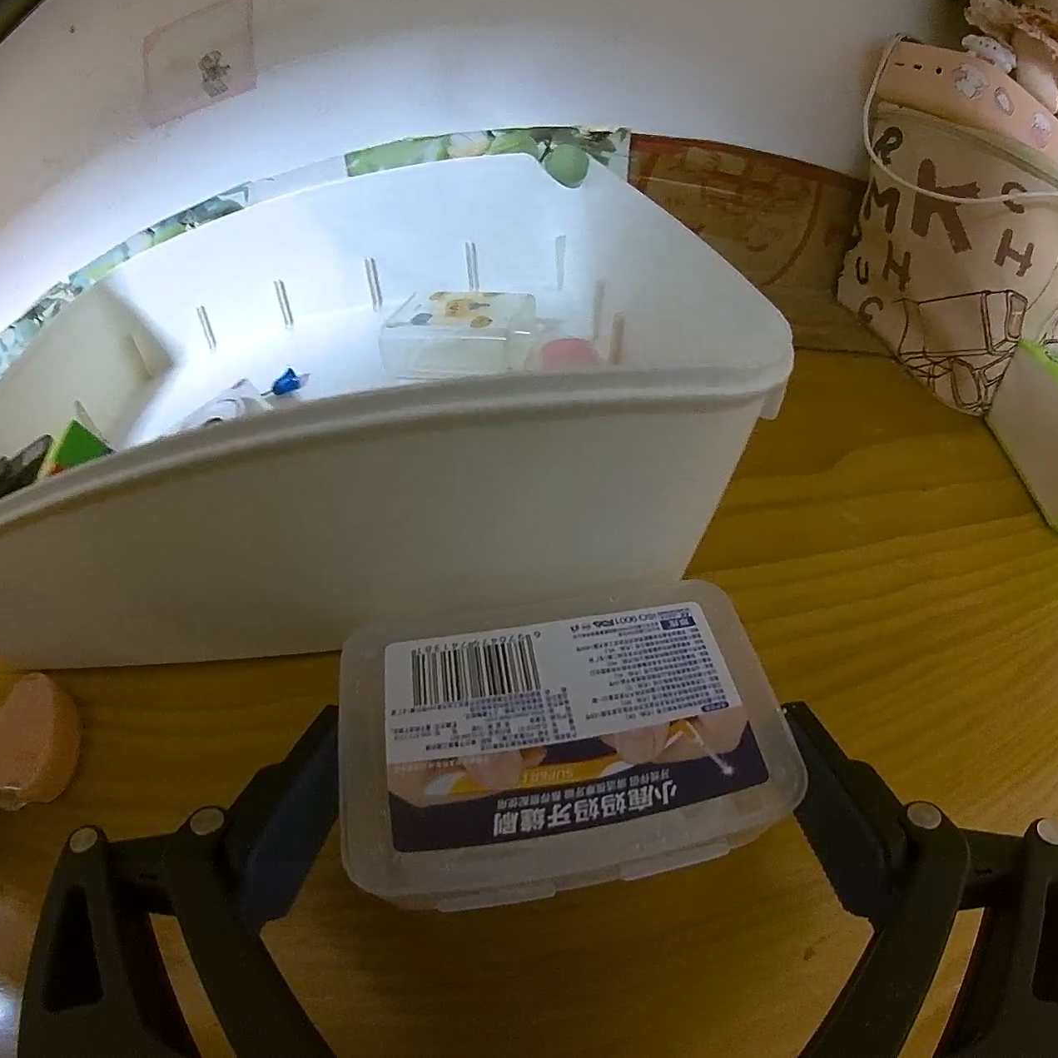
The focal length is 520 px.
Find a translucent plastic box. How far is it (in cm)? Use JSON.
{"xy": [538, 752], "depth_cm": 9.0}
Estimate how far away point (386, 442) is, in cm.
7.5
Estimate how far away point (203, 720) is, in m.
0.125
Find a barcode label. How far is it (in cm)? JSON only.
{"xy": [474, 668], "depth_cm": 10.1}
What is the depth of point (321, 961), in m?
0.087
